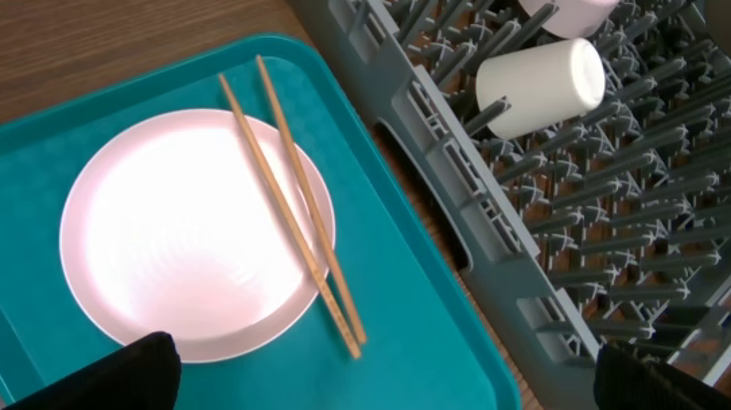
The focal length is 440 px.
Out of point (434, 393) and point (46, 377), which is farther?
point (434, 393)

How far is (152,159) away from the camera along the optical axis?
0.336 m

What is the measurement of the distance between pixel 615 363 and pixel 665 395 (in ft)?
0.052

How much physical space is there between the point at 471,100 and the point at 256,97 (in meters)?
0.190

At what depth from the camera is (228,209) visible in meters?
0.345

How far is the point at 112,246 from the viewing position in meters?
0.317

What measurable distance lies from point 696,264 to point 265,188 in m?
0.399

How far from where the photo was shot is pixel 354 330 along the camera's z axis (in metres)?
0.326

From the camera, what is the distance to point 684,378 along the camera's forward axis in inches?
2.80

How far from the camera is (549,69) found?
328 mm

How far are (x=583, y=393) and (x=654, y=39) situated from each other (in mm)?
423

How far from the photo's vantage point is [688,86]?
0.495 meters

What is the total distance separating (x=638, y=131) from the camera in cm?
47.0

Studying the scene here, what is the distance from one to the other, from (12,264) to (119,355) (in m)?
0.297

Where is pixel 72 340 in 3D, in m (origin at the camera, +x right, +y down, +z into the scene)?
(-0.199, 0.092, 0.306)

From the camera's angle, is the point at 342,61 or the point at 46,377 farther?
the point at 342,61

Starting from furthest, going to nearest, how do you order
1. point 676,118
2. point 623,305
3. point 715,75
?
1. point 715,75
2. point 676,118
3. point 623,305

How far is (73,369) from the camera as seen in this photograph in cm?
30.2

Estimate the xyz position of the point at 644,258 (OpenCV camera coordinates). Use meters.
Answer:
(0.293, 0.057, 0.442)

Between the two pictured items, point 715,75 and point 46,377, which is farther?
point 715,75

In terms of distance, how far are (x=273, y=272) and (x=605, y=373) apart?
281 mm

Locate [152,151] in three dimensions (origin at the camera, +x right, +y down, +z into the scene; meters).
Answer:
(-0.159, -0.040, 0.335)

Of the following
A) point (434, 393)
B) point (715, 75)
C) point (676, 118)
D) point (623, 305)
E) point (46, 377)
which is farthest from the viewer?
point (715, 75)
